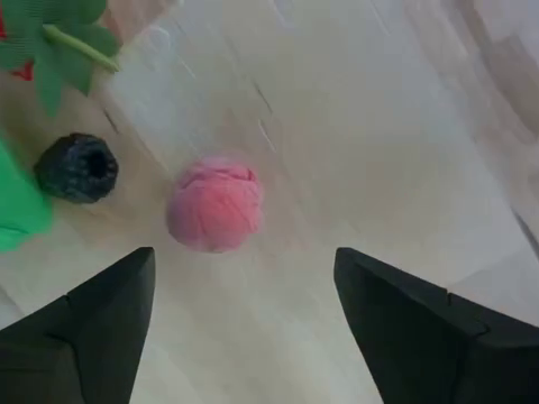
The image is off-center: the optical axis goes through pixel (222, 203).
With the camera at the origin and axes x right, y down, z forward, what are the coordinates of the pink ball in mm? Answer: (-1, 0, 103)
